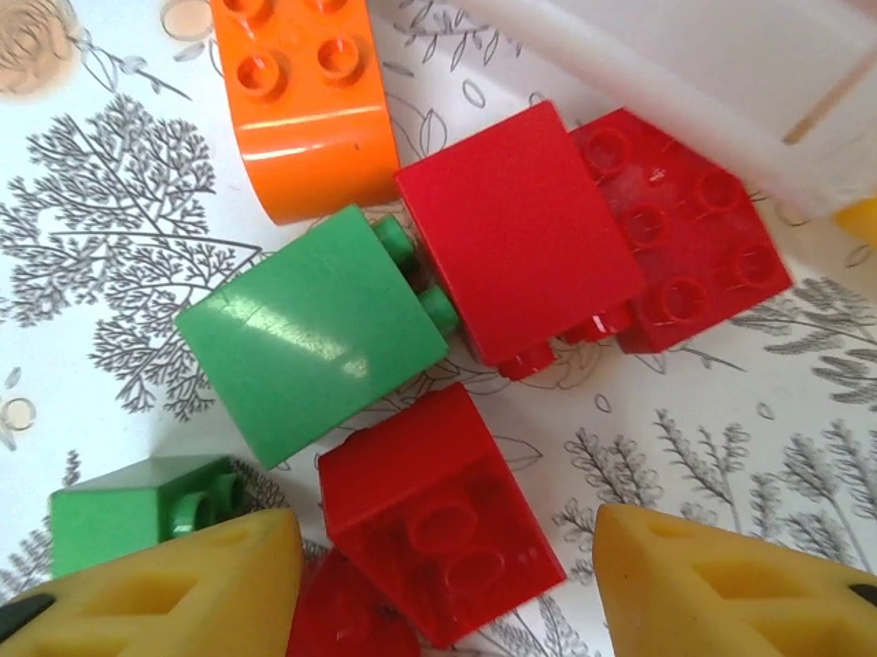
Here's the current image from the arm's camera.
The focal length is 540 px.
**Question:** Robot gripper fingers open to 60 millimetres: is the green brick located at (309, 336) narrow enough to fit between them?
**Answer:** yes

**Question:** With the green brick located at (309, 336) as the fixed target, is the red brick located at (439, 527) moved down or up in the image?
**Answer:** up

